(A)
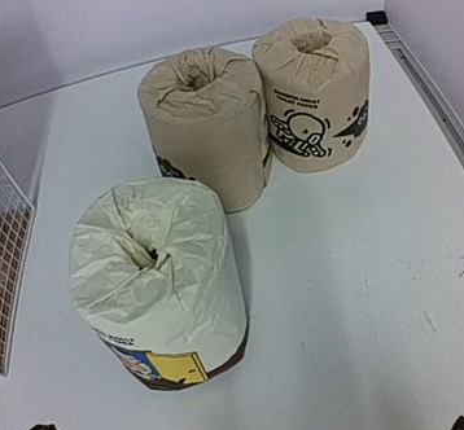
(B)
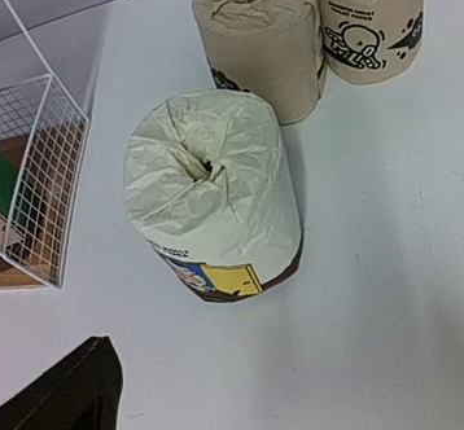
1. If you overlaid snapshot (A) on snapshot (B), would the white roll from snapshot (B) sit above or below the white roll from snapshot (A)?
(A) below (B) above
B
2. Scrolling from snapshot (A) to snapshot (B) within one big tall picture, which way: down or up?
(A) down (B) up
A
